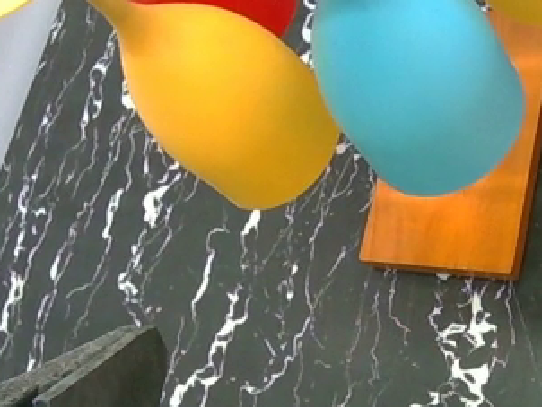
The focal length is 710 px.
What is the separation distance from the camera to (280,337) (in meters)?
0.563

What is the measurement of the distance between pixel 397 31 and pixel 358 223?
1.036 feet

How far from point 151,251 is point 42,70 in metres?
0.335

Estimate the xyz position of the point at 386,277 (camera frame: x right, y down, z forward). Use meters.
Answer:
(0.088, 0.056, 0.528)

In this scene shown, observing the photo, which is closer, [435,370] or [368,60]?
[368,60]

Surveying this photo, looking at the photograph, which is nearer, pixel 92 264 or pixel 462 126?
pixel 462 126

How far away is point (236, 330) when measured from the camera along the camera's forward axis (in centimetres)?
59.2

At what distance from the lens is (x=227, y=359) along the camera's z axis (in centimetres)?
58.5

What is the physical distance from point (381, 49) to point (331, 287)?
0.319 metres

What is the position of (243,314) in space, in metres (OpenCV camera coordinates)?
(-0.022, 0.093, 0.594)

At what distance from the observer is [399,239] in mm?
511

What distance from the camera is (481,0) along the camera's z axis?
1.875 ft

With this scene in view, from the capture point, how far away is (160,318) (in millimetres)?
645

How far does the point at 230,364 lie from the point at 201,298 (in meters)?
0.071

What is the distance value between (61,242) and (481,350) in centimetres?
46.5

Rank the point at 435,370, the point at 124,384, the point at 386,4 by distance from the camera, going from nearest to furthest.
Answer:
the point at 124,384 → the point at 386,4 → the point at 435,370

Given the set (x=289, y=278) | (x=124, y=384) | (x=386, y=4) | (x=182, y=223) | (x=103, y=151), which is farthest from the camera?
(x=103, y=151)

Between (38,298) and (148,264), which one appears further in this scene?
(38,298)

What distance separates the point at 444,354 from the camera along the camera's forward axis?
0.479 metres

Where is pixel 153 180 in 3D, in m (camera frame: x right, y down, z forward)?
(-0.111, -0.021, 0.718)

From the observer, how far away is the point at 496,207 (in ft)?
1.562

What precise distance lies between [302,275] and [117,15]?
0.314m

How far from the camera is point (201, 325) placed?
2.019ft
